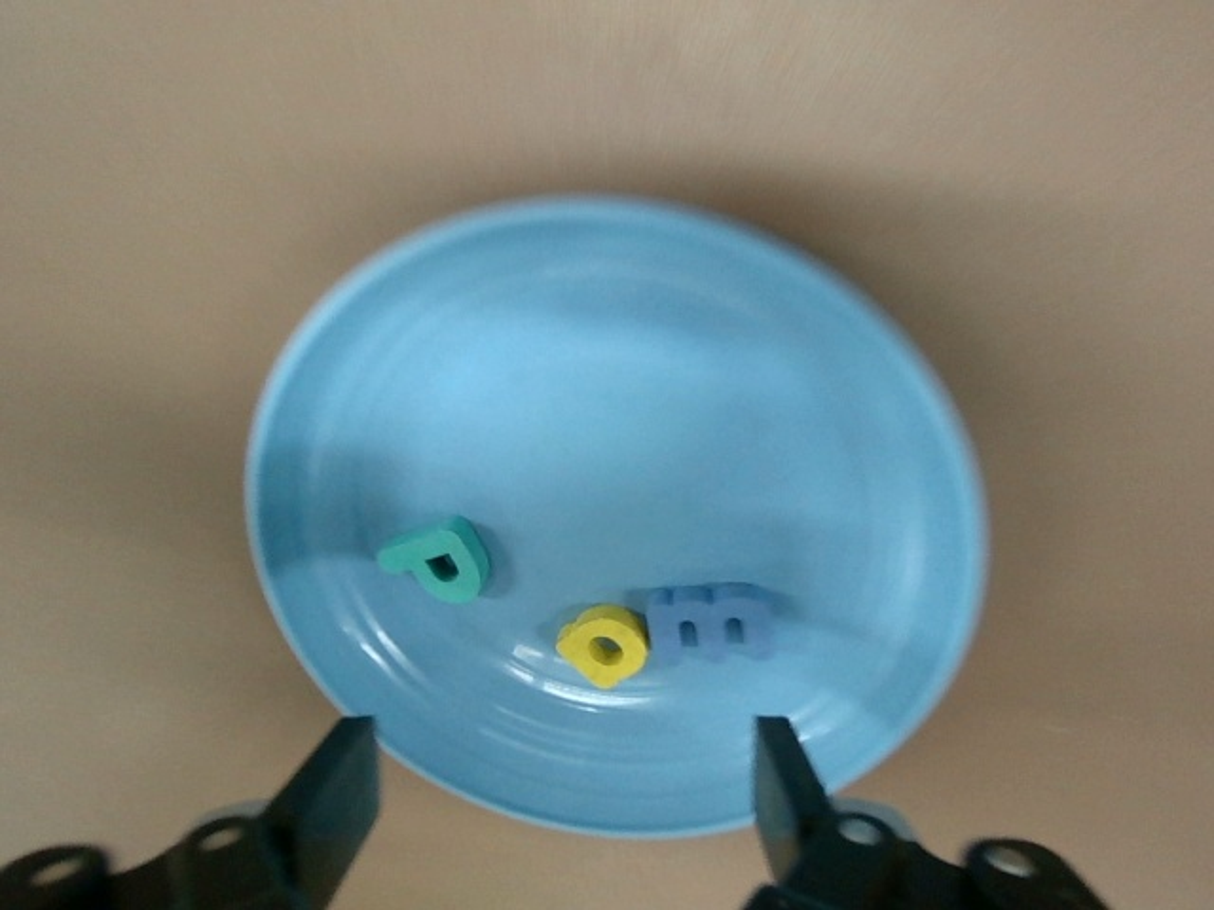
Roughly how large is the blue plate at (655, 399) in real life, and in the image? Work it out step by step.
Physical size ≈ 19.1 cm
Edges: (249, 516), (983, 516)
Size in pixels = 983 - 249 = 734 px
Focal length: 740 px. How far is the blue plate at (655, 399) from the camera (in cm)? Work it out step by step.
Distance = focal length · physical size / size in pixels = 740 · 19.1 / 734 = 19.3 cm
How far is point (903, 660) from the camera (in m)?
0.20
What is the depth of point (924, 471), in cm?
18.1
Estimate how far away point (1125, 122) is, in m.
0.16
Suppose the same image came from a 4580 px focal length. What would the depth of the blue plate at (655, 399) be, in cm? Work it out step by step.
Distance = focal length · physical size / size in pixels = 4580 · 19.1 / 734 = 119.2 cm
